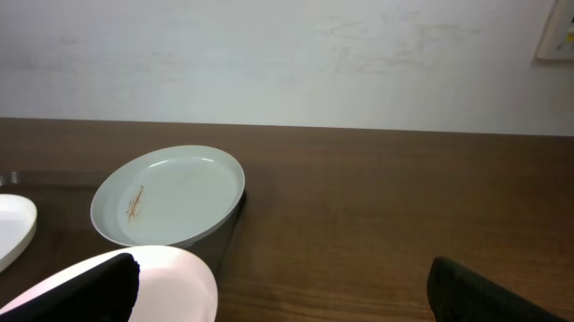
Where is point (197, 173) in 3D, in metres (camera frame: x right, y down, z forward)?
(-0.129, 0.018, 0.436)

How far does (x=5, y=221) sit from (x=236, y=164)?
29.4 centimetres

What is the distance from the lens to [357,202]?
1.321 feet

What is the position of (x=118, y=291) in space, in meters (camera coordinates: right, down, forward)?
(-0.048, 0.037, 0.084)

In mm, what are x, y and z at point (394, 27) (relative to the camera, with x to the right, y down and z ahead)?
(184, -228, 517)

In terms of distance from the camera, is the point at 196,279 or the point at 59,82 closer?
the point at 196,279

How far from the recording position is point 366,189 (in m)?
0.429

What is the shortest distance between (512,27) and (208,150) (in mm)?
527

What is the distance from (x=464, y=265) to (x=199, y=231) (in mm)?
278

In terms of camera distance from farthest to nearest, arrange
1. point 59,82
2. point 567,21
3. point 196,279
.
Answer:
1. point 59,82
2. point 567,21
3. point 196,279

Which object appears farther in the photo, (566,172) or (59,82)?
(59,82)

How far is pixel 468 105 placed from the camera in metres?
0.563

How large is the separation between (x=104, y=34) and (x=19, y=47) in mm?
209

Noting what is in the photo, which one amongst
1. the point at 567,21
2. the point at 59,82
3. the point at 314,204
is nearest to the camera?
the point at 314,204

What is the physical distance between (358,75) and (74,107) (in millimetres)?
631

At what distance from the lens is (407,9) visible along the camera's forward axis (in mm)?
502

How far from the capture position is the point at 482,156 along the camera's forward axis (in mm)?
503

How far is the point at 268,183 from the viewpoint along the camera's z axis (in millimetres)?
445

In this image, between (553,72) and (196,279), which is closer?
(196,279)

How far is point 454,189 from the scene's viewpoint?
0.423 meters

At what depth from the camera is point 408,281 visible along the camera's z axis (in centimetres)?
29.2

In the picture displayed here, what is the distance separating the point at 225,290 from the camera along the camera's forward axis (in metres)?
0.285

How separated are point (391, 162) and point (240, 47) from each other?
1.126 feet
